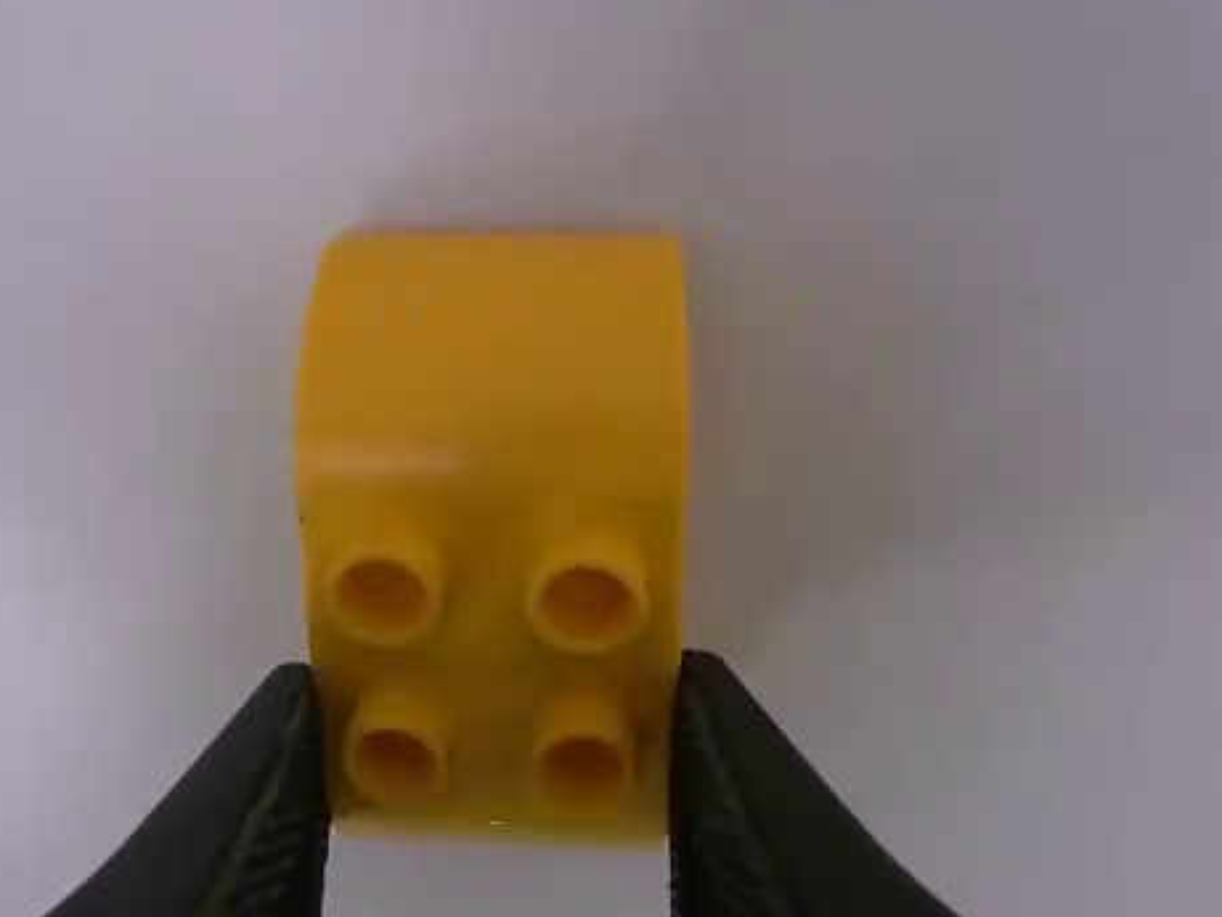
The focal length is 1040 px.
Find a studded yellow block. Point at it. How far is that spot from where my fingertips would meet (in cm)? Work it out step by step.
Where the fingertips would meet: at (501, 719), depth ≈ 9.5 cm
Studded yellow block: at (494, 398), depth ≈ 8.1 cm
Ahead = object depth - fingertip depth = 8.1 - 9.5 = -1.4 cm
Right of the fingertips ≈ -0.1 cm
Down from the fingertips ≈ -3.0 cm
Distance = sqrt(ahead^2 + right^2 + down^2) = sqrt((-1.4)^2 + (-0.1)^2 + (-3.0)^2) = 3.3 cm
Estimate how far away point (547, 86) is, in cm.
9.1
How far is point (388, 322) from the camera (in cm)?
8.5
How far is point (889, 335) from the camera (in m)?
0.10
